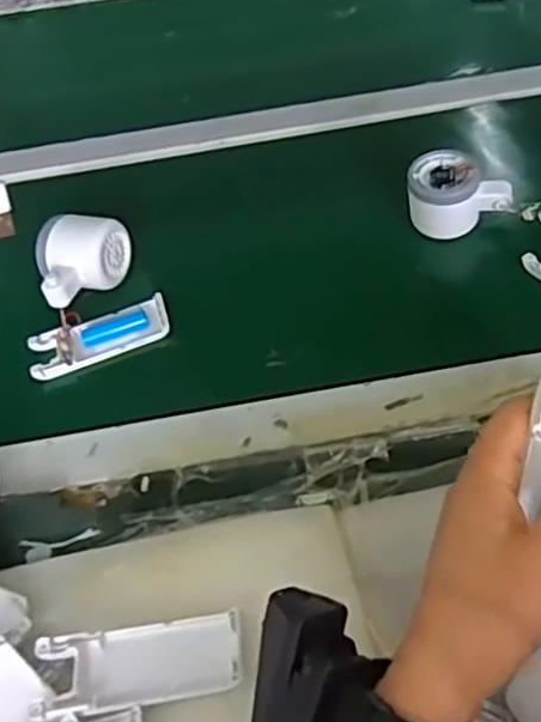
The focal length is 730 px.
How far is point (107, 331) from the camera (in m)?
0.565
